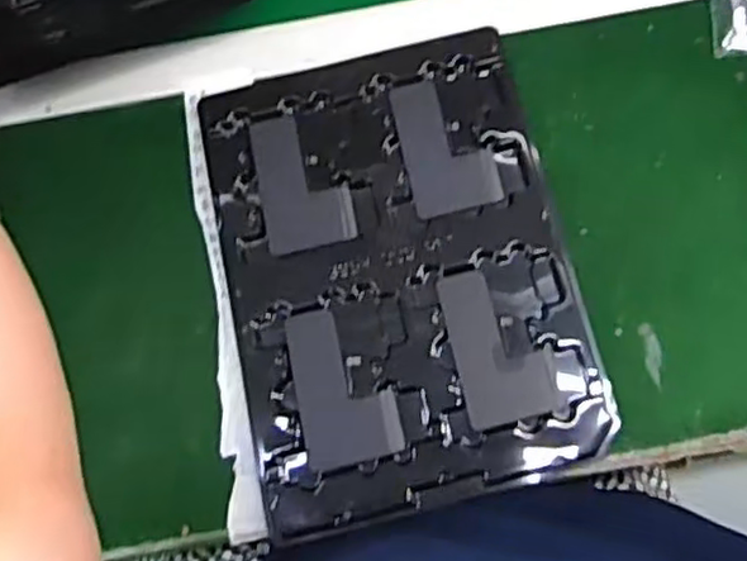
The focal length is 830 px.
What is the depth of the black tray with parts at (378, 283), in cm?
53.8
